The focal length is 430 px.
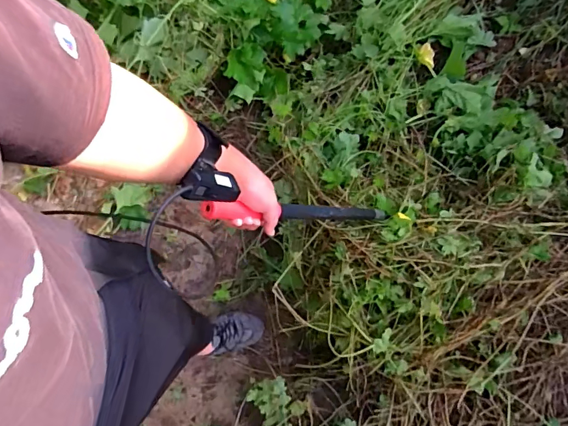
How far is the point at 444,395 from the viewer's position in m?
0.959

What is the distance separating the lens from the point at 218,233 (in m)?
1.385

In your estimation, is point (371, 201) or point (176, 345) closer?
point (176, 345)

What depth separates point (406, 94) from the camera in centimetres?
128.0

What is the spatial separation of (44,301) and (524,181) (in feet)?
3.110

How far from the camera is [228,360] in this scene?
4.000ft

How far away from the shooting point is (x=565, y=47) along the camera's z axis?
1241 millimetres

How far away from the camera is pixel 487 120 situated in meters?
1.134

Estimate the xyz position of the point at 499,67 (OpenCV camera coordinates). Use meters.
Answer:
(0.653, -0.441, 1.291)

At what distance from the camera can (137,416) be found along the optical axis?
590 mm

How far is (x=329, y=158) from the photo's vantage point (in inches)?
49.04

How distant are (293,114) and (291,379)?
30.85 inches

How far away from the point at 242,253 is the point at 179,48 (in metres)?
0.727

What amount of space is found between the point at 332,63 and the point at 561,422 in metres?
1.155

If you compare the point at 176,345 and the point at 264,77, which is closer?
the point at 176,345

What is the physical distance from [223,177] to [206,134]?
51 mm

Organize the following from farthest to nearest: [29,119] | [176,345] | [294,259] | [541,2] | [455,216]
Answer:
1. [541,2]
2. [294,259]
3. [455,216]
4. [176,345]
5. [29,119]

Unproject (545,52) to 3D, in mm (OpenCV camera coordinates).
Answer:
(781, -477, 1270)

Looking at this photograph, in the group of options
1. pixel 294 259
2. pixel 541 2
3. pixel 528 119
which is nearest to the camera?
pixel 294 259

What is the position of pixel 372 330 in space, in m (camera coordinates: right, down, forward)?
(0.184, 0.245, 0.895)

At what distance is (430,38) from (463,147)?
38.8 centimetres

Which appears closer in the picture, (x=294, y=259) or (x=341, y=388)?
(x=294, y=259)

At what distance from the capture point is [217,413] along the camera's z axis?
1.170 m
